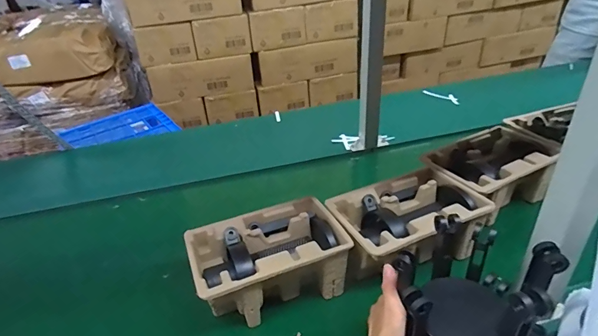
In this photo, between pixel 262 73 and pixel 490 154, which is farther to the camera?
pixel 262 73

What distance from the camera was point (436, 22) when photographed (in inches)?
87.96

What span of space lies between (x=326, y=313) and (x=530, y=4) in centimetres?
256.8

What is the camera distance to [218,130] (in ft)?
3.710

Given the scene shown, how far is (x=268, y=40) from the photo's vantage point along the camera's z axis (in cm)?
181.8

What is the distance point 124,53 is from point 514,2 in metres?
2.272

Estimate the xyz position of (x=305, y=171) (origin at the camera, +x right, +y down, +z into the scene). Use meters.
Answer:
(0.014, 0.009, 0.926)

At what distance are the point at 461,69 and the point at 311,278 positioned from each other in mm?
2264

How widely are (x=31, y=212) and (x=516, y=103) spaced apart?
4.489ft

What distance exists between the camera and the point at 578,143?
0.408 metres

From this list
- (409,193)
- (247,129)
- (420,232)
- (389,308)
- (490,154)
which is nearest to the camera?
(389,308)

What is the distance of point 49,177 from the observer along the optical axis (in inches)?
38.96

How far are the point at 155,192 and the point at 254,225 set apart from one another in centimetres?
41.0

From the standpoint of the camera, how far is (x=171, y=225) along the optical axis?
859 millimetres

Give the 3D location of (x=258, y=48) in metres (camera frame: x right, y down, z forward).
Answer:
(-0.197, -0.577, 1.820)

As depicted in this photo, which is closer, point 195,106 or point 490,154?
point 490,154

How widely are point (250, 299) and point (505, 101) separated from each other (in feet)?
3.441

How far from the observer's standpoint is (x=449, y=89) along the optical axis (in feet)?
4.335

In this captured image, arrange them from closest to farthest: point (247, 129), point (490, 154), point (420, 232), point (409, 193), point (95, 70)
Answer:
point (420, 232) < point (409, 193) < point (490, 154) < point (247, 129) < point (95, 70)

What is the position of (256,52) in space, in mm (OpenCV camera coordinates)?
(-209, -561, 1822)

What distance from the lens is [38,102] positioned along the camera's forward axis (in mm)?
1740

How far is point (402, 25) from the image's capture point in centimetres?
216.6

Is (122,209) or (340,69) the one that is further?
(340,69)
